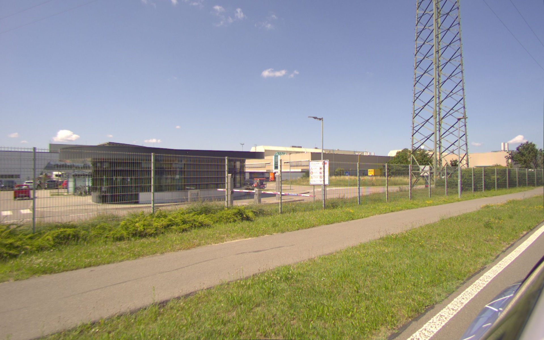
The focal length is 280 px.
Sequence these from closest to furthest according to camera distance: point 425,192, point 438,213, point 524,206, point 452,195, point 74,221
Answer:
point 74,221 → point 438,213 → point 524,206 → point 452,195 → point 425,192

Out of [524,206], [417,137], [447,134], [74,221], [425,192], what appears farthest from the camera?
[417,137]

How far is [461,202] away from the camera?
15.1 meters

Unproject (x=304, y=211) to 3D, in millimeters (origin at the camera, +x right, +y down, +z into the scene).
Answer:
(1331, 1603, 10405)

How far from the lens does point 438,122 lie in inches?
1104

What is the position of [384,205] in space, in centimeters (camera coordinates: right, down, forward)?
(533, 173, 1294)

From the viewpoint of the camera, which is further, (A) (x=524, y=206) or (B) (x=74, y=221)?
(A) (x=524, y=206)

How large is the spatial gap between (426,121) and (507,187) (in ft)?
30.2

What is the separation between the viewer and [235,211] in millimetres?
8774

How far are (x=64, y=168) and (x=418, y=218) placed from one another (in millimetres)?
10042

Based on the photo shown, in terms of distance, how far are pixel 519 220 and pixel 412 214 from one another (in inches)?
116

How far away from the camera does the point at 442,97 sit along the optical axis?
105 feet

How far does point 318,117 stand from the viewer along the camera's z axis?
1912cm

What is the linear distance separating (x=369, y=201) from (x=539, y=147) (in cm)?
3386

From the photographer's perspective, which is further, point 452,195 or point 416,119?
point 416,119

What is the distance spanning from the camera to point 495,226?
24.4ft

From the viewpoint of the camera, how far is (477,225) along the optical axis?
7777 millimetres

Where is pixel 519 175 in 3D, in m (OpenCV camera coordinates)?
(24.75, 0.83, 27.76)

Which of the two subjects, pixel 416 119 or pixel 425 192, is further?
pixel 416 119

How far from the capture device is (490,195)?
65.1 ft

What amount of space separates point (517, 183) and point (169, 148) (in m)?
34.7

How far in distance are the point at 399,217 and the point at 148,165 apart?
26.9 feet

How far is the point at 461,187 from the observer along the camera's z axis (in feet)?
69.8
